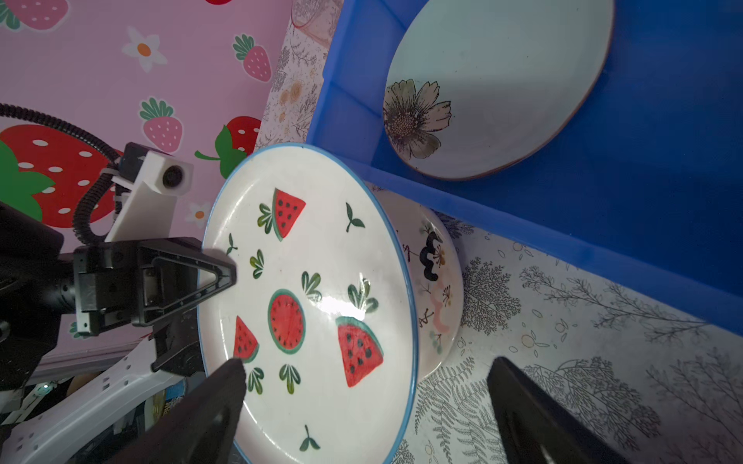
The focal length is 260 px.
Prompt: Which horizontal direction in the frame leads the blue plastic bin located at x=625, y=198 to the cream plate located at x=429, y=252?
A. right
B. left
Response: B

Prompt: In the direction the gripper is pointing, would moving 0.25 m take the fingertips beyond the cream plate located at x=429, y=252?
A. No
B. Yes
Response: B

Prompt: The blue plastic bin located at x=625, y=198 stays put; to reach it, must the cream plate located at x=429, y=252 move farther from the camera or closer to it?
A. farther
B. closer
Response: B

